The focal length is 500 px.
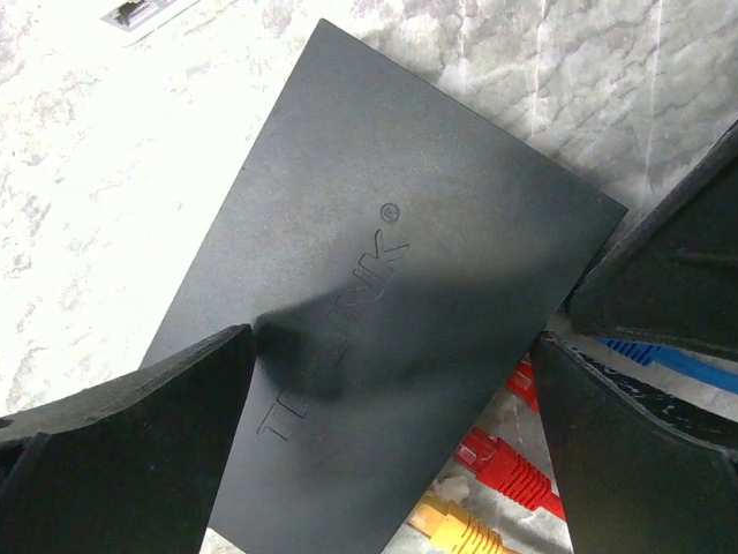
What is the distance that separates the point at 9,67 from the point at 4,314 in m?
0.095

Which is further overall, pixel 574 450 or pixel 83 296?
pixel 83 296

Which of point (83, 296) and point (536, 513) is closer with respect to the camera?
point (536, 513)

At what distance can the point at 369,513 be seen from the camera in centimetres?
15.6

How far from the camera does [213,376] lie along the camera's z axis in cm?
12.4

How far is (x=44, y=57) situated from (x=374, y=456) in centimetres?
18.4

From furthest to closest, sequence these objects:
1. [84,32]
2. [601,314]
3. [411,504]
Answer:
[84,32]
[411,504]
[601,314]

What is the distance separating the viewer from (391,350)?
0.481 feet

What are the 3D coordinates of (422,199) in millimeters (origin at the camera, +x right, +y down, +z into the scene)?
(15, -22, 138)

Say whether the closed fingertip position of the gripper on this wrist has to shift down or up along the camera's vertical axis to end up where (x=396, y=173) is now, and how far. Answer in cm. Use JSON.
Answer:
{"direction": "up", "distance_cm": 4.7}

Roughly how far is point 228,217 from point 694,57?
14.6cm

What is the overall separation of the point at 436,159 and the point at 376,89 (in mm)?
25

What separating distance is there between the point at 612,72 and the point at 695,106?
1.04 inches

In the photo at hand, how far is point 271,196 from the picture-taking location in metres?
0.149

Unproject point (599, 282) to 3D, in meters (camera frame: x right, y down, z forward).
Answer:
(0.060, 0.001, 0.125)

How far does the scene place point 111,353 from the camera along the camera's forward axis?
0.662 feet

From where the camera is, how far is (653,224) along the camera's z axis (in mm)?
110

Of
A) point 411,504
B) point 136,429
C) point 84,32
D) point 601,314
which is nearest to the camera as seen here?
point 136,429

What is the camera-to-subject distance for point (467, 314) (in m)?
0.140

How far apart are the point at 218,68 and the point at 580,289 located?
0.139m

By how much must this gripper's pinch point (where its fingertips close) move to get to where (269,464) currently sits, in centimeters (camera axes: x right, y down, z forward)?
(-3.8, 4.2, 1.3)

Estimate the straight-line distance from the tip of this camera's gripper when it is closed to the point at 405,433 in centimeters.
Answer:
2.9

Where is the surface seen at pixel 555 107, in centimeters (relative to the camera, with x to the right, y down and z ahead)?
(5.8, -5.2, 15.0)

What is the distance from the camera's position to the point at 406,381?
0.147 meters

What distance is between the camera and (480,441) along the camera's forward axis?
15.3 centimetres

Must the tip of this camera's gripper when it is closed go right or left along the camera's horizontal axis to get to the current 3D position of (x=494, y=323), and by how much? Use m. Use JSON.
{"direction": "right", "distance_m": 0.029}
